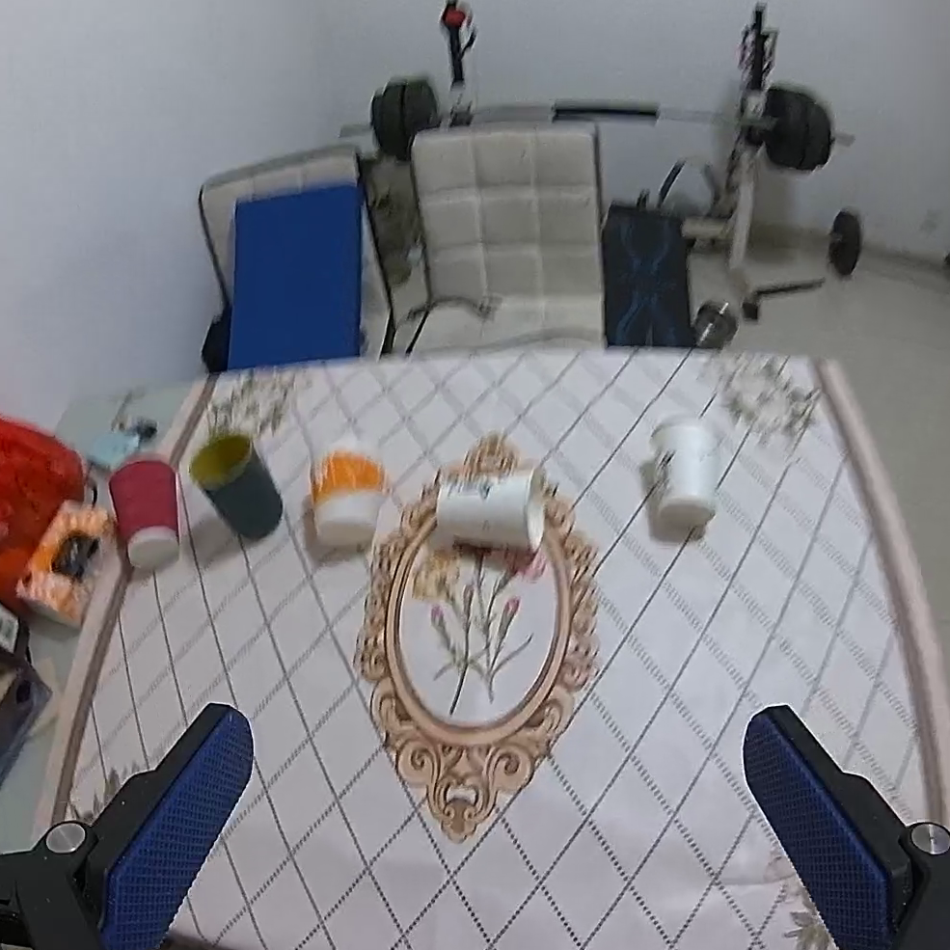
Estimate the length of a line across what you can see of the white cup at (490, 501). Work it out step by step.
True size ≈ 7.1 cm
Edges: (485, 550), (493, 475)
Size in pixels = √((493 - 485)² + (550 - 475)²) = 75 px
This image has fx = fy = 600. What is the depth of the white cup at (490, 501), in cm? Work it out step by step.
Depth = focal length × true size / size in pixels = 600 × 7.1 / 75 = 56.8 cm
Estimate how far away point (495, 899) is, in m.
0.399
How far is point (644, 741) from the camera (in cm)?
46.2
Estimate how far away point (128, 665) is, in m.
0.541
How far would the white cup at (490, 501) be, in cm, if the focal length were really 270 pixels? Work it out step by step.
Depth = focal length × true size / size in pixels = 270 × 7.1 / 75 = 25.6 cm
